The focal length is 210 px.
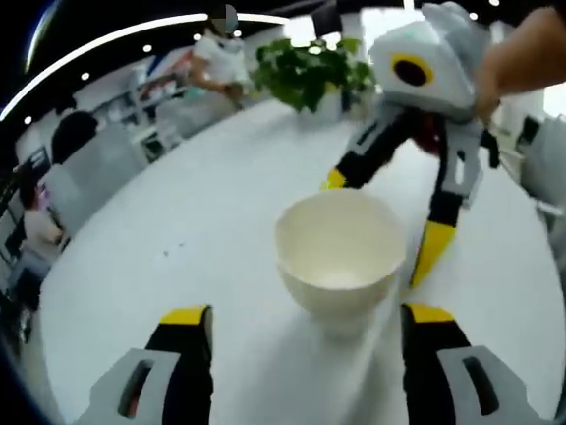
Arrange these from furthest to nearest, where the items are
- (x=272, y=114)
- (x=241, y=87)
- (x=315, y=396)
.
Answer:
(x=241, y=87) → (x=272, y=114) → (x=315, y=396)

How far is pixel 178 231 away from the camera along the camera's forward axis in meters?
0.341

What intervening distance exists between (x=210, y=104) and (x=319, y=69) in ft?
8.013

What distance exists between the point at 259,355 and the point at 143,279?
226 mm

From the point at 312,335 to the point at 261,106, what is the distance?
123.0cm

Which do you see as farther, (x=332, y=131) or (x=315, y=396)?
(x=332, y=131)

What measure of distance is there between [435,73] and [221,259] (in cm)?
29.7

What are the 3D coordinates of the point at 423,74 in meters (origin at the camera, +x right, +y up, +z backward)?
(0.085, 0.089, -0.088)

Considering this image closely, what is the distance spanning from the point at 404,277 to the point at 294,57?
54.4 centimetres

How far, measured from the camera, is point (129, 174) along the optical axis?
70.6 centimetres

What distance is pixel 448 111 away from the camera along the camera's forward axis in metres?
0.101

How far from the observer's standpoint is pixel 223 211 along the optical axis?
35.5 centimetres

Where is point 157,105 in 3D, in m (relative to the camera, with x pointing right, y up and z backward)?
(-2.795, 2.325, -3.553)

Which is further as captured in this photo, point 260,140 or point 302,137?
point 260,140

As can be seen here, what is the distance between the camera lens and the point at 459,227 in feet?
0.700

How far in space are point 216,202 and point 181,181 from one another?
0.205 m

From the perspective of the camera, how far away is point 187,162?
619mm

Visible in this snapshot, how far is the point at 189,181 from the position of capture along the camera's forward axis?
49.5 centimetres

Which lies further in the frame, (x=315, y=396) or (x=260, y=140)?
(x=260, y=140)

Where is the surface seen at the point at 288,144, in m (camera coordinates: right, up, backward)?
(0.013, 0.181, -0.536)

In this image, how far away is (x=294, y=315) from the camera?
0.191 meters

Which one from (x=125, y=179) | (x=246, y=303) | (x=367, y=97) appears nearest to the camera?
(x=246, y=303)

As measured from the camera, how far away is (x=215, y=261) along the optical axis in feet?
0.883
